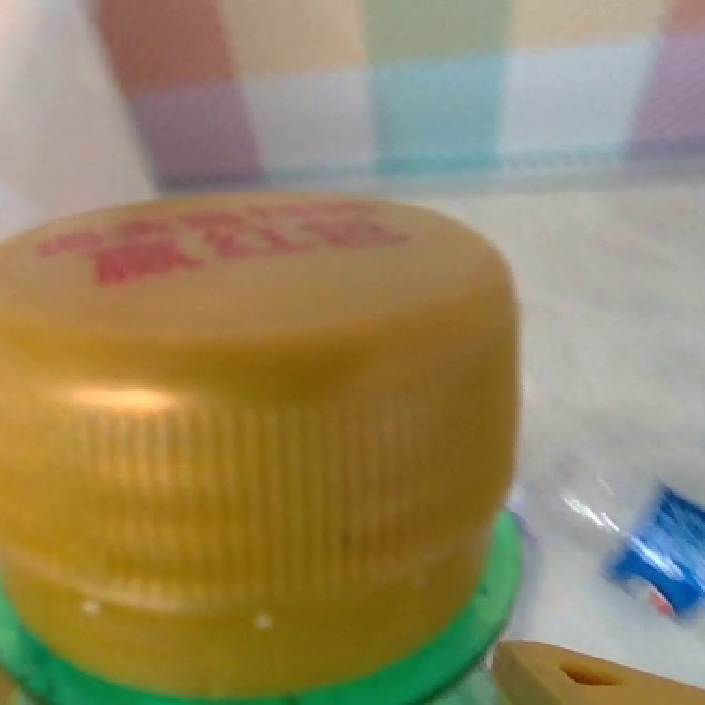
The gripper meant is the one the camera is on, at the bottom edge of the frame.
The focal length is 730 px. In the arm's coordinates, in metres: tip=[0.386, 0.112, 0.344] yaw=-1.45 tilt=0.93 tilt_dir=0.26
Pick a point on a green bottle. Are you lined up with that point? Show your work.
Green bottle: pixel (231, 408)
Where the gripper would land if lowered vertically: (257, 685)
Offset right in the image ≈ 0.008 m, ignoring height (the point only appears left of the landing spot because of the viewpoint)
Offset up in the image ≈ 0.015 m
Image right, in the arm's axes = (cos(yaw), sin(yaw)) = (cos(-1.45), sin(-1.45)) = (0.121, -0.993)
Image up, in the arm's axes = (-sin(yaw), cos(yaw)) = (0.993, 0.121)
Move = offset right · image right + offset up · image up = 0.008 · (0.121, -0.993) + 0.015 · (0.993, 0.121) = (0.016, -0.006) m
New position = tip + move = (0.386, 0.112) + (0.016, -0.006) = (0.402, 0.106) m
Length of the move = √(0.016² + (-0.006)²) = 0.017 m
Lined up (within 0.02 m)? 0.017 < 0.02, so yes
